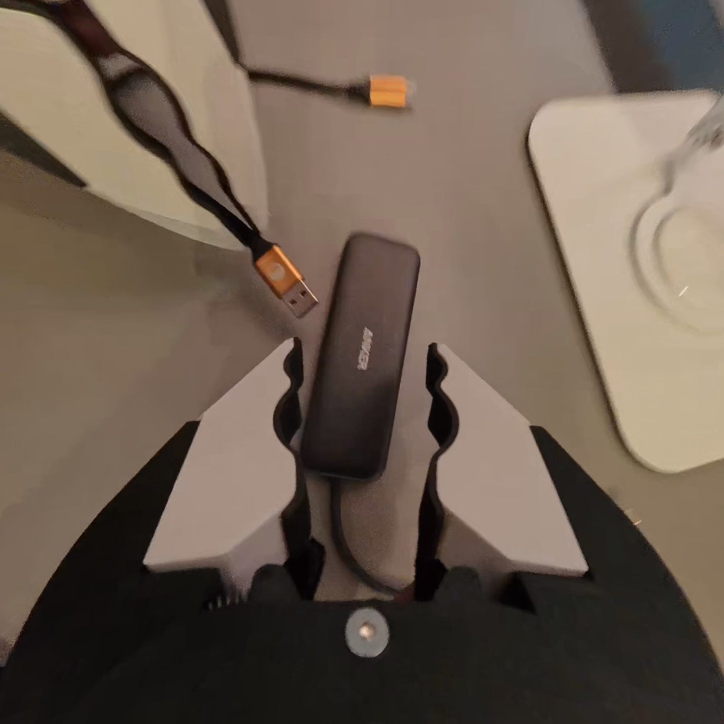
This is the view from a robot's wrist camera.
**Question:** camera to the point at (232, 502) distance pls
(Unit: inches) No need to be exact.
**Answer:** 3 inches.

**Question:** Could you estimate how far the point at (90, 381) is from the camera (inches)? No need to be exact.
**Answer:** 6 inches.

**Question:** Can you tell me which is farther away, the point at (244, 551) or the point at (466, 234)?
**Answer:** The point at (466, 234).

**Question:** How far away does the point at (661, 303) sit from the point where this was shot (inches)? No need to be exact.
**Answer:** 8 inches.

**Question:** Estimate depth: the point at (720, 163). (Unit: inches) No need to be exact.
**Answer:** 10 inches.

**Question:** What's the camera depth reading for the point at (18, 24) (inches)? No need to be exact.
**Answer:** 4 inches.

